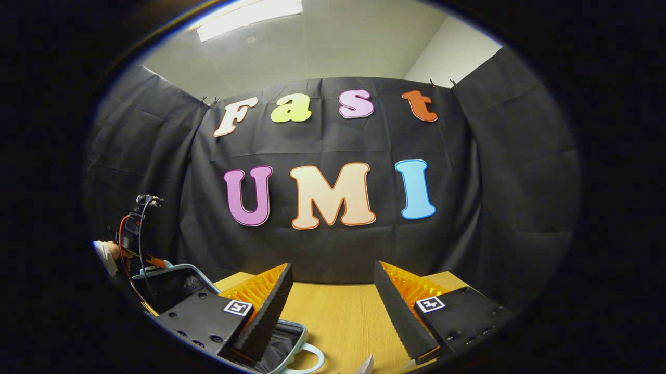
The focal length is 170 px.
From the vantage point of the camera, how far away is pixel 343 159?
2.514 ft

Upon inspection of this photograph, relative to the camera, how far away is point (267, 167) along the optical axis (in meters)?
0.745

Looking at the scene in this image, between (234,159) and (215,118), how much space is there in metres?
0.506

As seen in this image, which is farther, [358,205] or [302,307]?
[358,205]

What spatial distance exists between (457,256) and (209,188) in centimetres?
146.3

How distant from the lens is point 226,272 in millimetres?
699

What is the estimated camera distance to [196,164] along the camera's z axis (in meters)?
0.768

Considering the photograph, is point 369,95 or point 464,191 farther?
point 369,95

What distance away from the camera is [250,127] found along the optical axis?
81.6cm

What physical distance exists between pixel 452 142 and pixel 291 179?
3.004ft

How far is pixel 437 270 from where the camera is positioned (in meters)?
0.663

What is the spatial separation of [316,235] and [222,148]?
77.5cm

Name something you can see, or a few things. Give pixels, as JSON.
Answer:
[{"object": "lid", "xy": [171, 285]}, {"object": "suitcase handle", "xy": [306, 358]}]

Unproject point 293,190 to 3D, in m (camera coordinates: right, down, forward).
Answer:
(-0.182, -0.004, 0.739)

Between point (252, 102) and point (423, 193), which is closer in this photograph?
point (423, 193)

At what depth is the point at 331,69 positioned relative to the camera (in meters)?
1.813

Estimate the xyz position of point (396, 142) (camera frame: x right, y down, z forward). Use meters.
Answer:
(0.324, -0.285, 0.773)

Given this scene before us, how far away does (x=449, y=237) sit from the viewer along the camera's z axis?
67.8 centimetres
